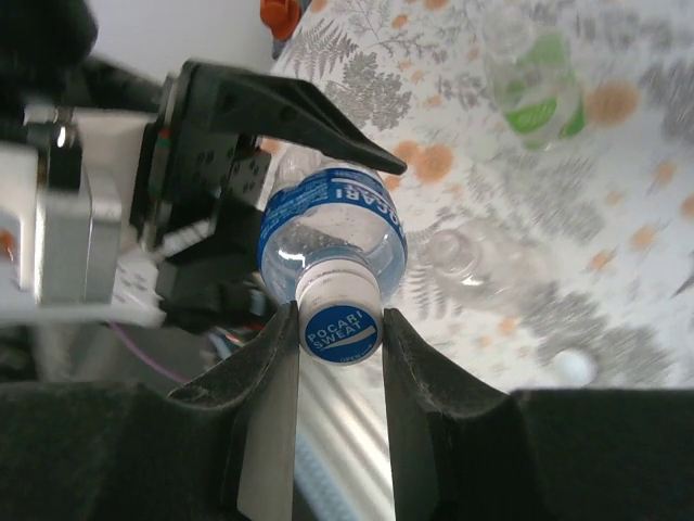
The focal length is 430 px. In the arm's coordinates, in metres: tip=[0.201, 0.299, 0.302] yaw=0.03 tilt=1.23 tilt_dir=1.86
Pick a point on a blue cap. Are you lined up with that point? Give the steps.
Blue cap: pixel (341, 329)
Going straight down, the gripper lands at: (344, 313)
Offset right in the image ≈ 0.002 m
Offset up in the image ≈ -0.006 m
Image right, in the arm's axes = (cos(yaw), sin(yaw)) = (cos(0.03), sin(0.03)) = (1.000, 0.030)
Image up, in the arm's axes = (-sin(yaw), cos(yaw)) = (-0.030, 1.000)
Move = offset right * image right + offset up * image up = 0.002 * (1.000, 0.030) + (-0.006) * (-0.030, 1.000) = (0.002, -0.006) m
Goal = tip + move = (0.201, 0.299) + (0.002, -0.006) = (0.203, 0.293) m
Distance to move = sqrt(0.002^2 + (-0.006)^2) = 0.006 m
Lined up (within 0.02 m)? 0.006 < 0.02, so yes
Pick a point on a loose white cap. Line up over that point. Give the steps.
Loose white cap: pixel (572, 367)
Going straight down, the gripper lands at: (344, 313)
Offset right in the image ≈ 0.029 m
Offset up in the image ≈ -0.012 m
Image right, in the arm's axes = (cos(yaw), sin(yaw)) = (cos(0.03), sin(0.03)) = (1.000, 0.030)
Image up, in the arm's axes = (-sin(yaw), cos(yaw)) = (-0.030, 1.000)
Move = offset right * image right + offset up * image up = 0.029 * (1.000, 0.030) + (-0.012) * (-0.030, 1.000) = (0.029, -0.011) m
Goal = tip + move = (0.201, 0.299) + (0.029, -0.011) = (0.230, 0.288) m
Distance to move = sqrt(0.029^2 + (-0.011)^2) = 0.031 m
Lined up before the move (within 0.02 m)? 0.031 >= 0.02, so no
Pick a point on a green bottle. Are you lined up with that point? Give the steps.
Green bottle: pixel (537, 81)
Going straight down, the gripper lands at: (344, 313)
Offset right in the image ≈ 0.048 m
Offset up in the image ≈ 0.185 m
Image right, in the arm's axes = (cos(yaw), sin(yaw)) = (cos(0.03), sin(0.03)) = (1.000, 0.030)
Image up, in the arm's axes = (-sin(yaw), cos(yaw)) = (-0.030, 1.000)
Move = offset right * image right + offset up * image up = 0.048 * (1.000, 0.030) + 0.185 * (-0.030, 1.000) = (0.042, 0.186) m
Goal = tip + move = (0.201, 0.299) + (0.042, 0.186) = (0.243, 0.485) m
Distance to move = sqrt(0.042^2 + 0.186^2) = 0.191 m
Lined up (within 0.02 m)? 0.191 >= 0.02, so no
